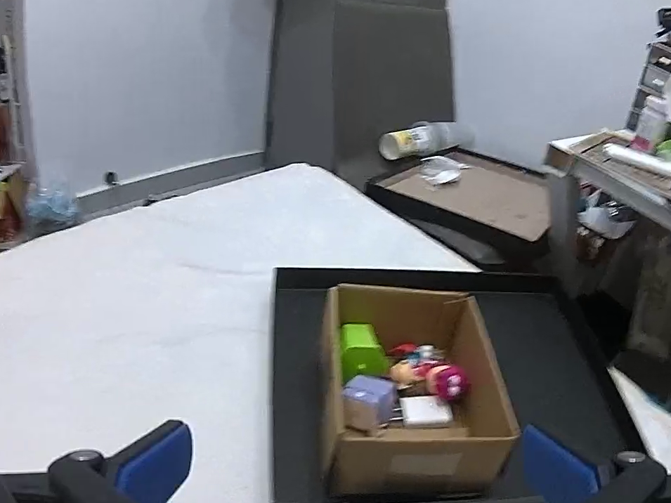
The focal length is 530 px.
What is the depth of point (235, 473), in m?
0.451
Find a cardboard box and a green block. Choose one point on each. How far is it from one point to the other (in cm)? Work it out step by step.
Cardboard box: at (464, 454), depth ≈ 40.7 cm
Green block: at (363, 357), depth ≈ 52.2 cm
Gap across the image ≈ 10.6 cm
Depth gap = 52.2 - 40.7 = 11.5 cm
Distance = sqrt(gap across the image^2 + depth gap^2) = sqrt(10.6^2 + 11.5^2) = 15.6 cm
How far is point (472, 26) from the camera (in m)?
1.142
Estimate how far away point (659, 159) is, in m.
0.663
